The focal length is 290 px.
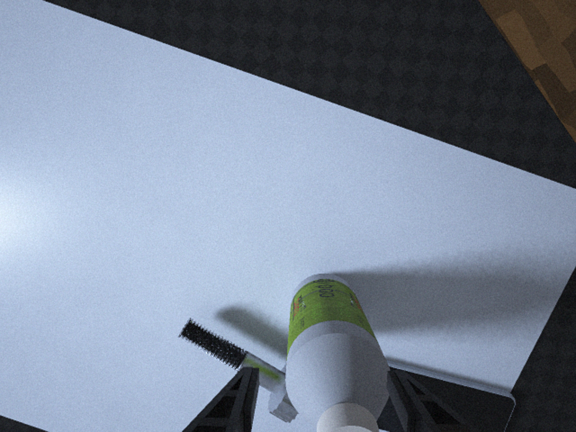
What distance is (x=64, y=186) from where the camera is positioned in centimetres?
27.5

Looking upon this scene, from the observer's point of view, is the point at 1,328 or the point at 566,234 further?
the point at 1,328

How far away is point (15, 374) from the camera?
1.002ft

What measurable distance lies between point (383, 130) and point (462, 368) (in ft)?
0.799

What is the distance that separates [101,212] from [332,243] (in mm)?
223

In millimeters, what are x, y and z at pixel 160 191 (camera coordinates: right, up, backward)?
(-120, 23, -272)

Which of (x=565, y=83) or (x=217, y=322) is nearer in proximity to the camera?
(x=217, y=322)

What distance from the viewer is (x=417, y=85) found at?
251 mm

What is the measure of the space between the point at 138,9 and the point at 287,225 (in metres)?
0.229

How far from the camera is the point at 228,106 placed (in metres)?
0.259

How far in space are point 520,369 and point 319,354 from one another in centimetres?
25.0

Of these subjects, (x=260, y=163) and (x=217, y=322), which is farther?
(x=217, y=322)

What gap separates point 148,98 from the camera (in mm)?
261

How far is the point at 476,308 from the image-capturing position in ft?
0.905

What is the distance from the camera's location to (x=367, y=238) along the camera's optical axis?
0.888ft

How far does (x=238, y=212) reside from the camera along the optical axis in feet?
0.893

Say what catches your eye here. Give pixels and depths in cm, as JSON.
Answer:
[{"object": "phone", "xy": [460, 397], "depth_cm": 28.0}, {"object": "bolt", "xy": [243, 359], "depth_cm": 26.0}, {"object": "bottle", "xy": [334, 358], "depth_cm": 16.1}]

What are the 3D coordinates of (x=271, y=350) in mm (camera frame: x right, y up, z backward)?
(-17, -135, -290)
